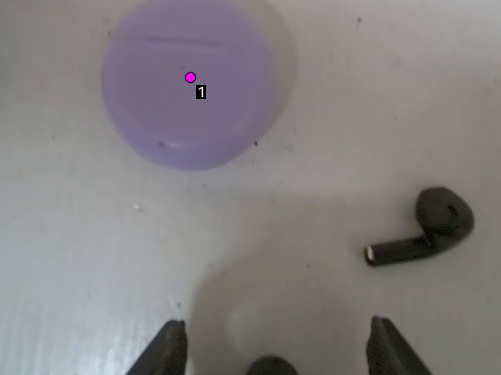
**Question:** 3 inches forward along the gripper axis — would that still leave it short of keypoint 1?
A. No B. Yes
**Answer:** A.

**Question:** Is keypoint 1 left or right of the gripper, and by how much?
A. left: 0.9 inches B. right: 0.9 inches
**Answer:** A.

